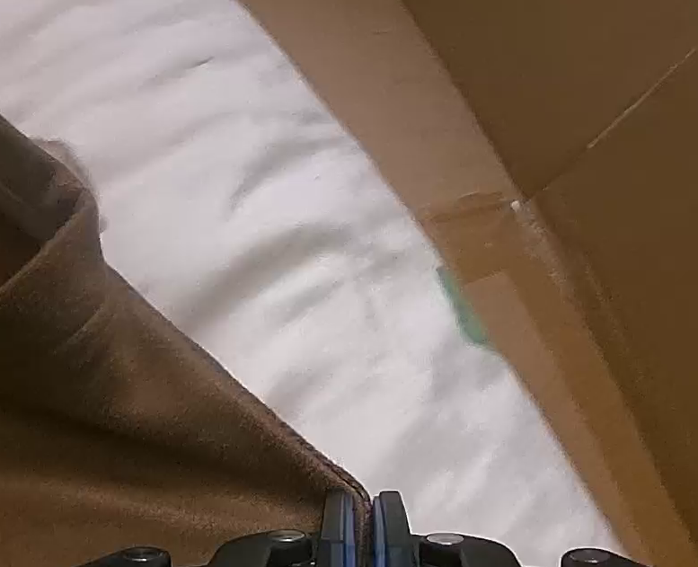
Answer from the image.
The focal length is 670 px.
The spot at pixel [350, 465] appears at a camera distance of 21.3 cm.
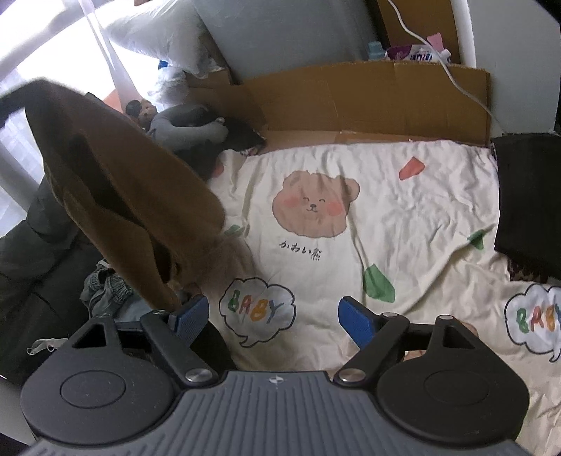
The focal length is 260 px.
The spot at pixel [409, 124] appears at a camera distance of 58.1 cm.
